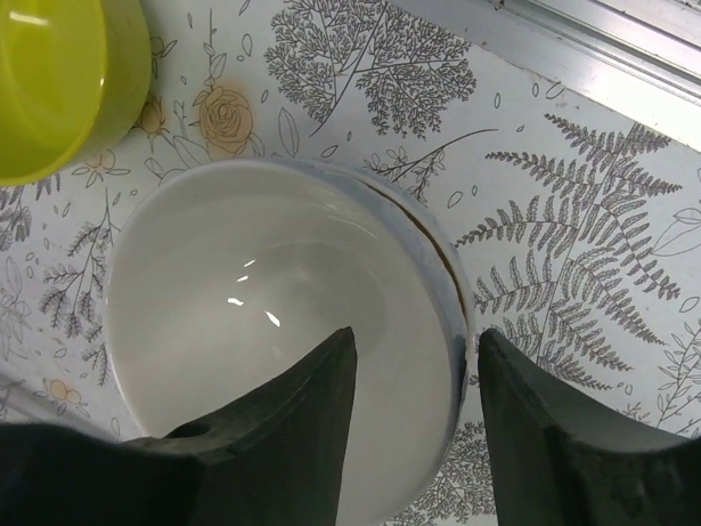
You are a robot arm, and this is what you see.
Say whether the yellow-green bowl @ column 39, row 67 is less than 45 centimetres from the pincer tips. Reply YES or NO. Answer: YES
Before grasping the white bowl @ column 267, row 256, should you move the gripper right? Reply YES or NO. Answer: NO
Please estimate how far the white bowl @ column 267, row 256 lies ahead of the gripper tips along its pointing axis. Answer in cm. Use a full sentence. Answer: Projected onto the approach axis, the distance from the fingertips to the white bowl @ column 267, row 256 comes to 3.6 centimetres.
